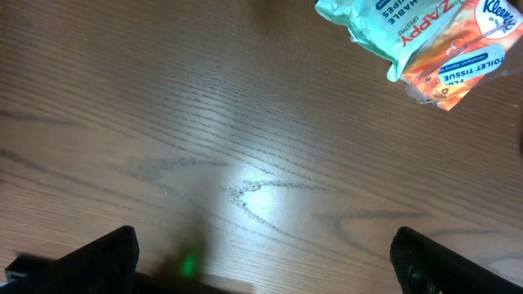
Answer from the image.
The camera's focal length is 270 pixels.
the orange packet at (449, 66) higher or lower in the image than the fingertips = higher
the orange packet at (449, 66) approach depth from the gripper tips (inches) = 4.9
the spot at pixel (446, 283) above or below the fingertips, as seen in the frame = below
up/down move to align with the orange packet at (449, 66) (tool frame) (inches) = 1.6 up
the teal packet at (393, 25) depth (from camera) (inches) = 6.8
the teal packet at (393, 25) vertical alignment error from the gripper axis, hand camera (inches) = 2.7 up
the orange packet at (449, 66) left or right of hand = right
